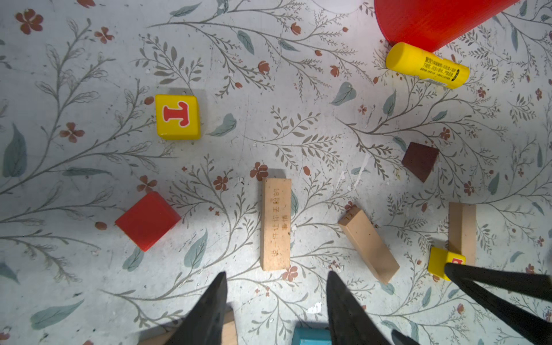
**How far should you strafe to line up with the red cube seen at (148, 221)? Answer in centimeters. No need to be exact.**
left: 9 cm

**I'd like the distance from the camera to the red cube seen at (148, 221). Answer in centimeters. No need to be exact.**
14 cm

